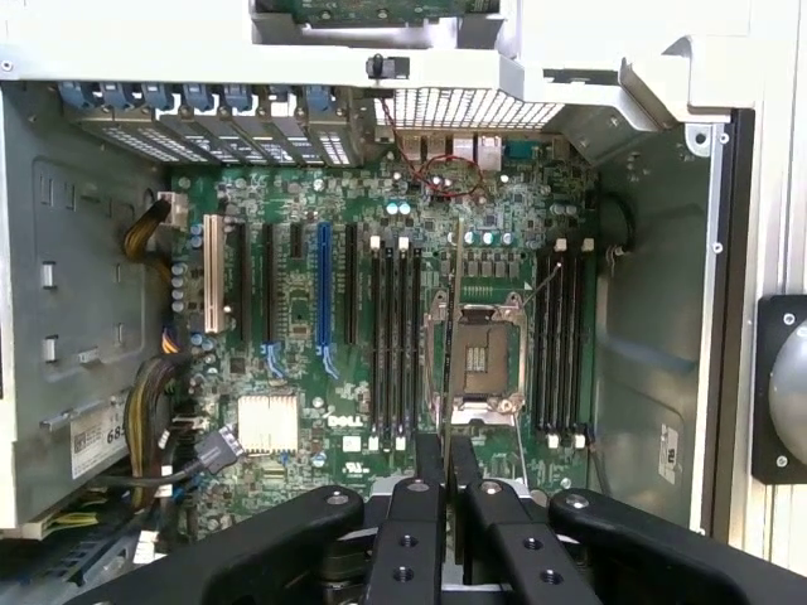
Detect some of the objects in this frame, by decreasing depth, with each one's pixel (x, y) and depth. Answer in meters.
1. black memory slot: [540, 361]; 0.382 m
2. black memory slot: [404, 421]; 0.382 m
3. black memory slot: [547, 325]; 0.379 m
4. black memory slot: [377, 388]; 0.379 m
5. black memory slot: [415, 362]; 0.378 m
6. black memory slot: [559, 301]; 0.377 m
7. black memory slot: [568, 301]; 0.377 m
8. green motherboard: [310, 304]; 0.376 m
9. black memory slot: [551, 289]; 0.376 m
10. black memory slot: [351, 299]; 0.373 m
11. black memory slot: [390, 294]; 0.373 m
12. black memory slot: [240, 294]; 0.372 m
13. black memory slot: [270, 282]; 0.372 m
14. black memory slot: [579, 262]; 0.372 m
15. blue expansion slot: [324, 235]; 0.369 m
16. black memory slot: [296, 230]; 0.369 m
17. black cable connector: [218, 450]; 0.306 m

